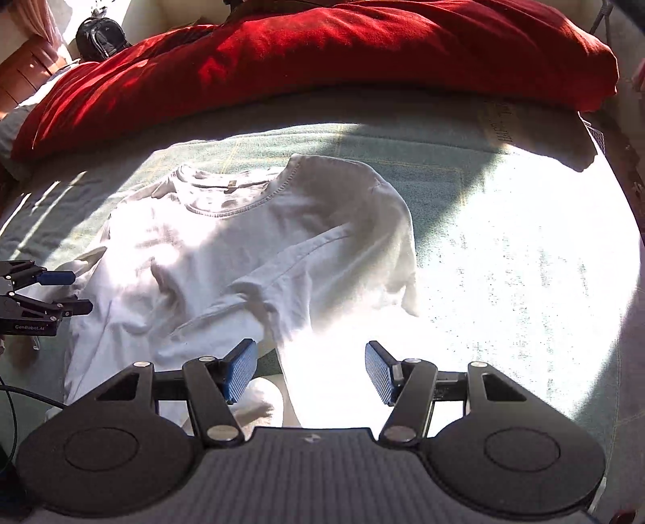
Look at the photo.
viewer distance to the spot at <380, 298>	11 inches
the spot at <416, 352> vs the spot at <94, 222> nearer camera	the spot at <416, 352>
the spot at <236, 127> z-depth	18 inches
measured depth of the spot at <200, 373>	3 inches
